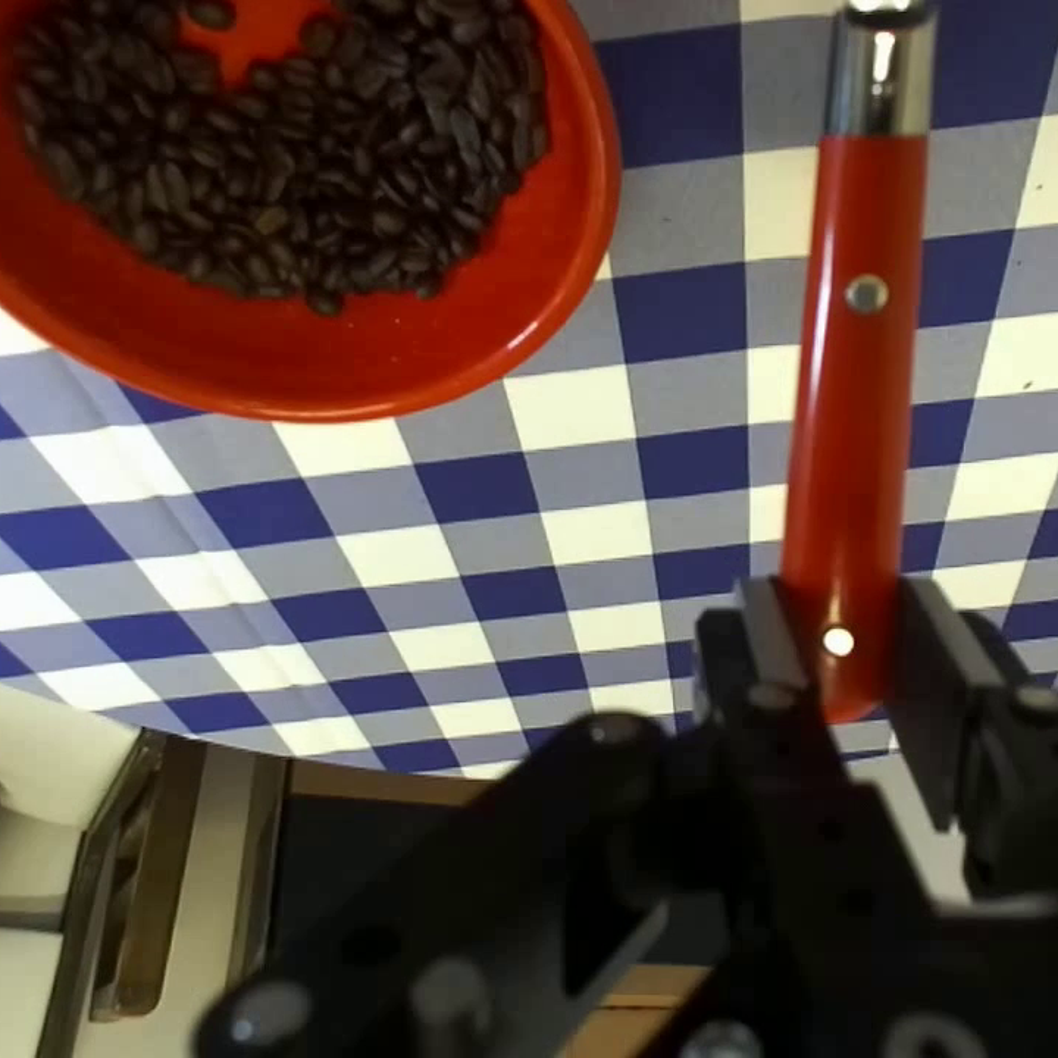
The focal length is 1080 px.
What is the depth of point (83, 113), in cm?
26.6
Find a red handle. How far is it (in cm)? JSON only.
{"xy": [867, 207], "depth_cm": 14.5}
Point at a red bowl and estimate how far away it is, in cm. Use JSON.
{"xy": [241, 357], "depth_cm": 31.0}
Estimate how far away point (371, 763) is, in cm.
63.8
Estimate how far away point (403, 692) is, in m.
0.573
